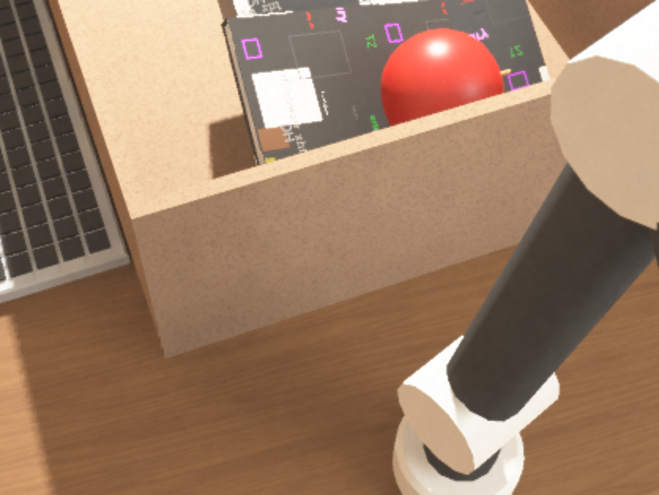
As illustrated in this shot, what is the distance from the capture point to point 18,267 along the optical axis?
2.361 feet

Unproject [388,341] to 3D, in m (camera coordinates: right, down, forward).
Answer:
(0.041, 0.065, 0.714)

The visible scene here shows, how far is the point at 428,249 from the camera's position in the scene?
716mm

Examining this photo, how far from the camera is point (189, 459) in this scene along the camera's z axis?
0.665 metres

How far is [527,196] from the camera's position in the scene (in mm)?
706

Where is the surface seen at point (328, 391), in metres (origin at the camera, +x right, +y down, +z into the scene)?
(-0.001, 0.096, 0.693)

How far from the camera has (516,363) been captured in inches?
18.56

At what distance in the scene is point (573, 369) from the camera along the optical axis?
706 mm

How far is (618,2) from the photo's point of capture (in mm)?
759

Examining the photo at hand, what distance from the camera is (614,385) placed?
2.297ft

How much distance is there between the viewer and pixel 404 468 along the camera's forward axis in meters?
0.631

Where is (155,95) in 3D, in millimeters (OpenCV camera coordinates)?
(-141, -123, 826)
